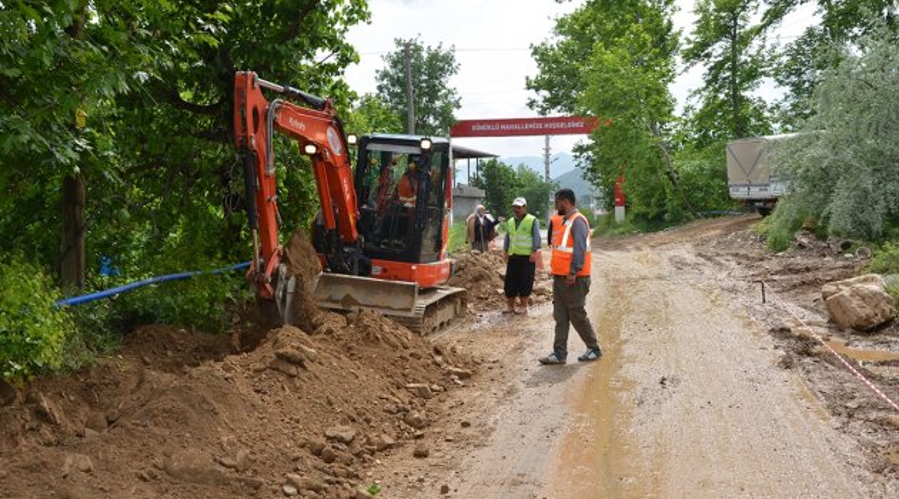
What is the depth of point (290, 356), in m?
6.785
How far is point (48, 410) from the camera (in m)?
5.355
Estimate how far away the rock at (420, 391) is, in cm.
754.3
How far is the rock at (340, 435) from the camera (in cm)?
595.9
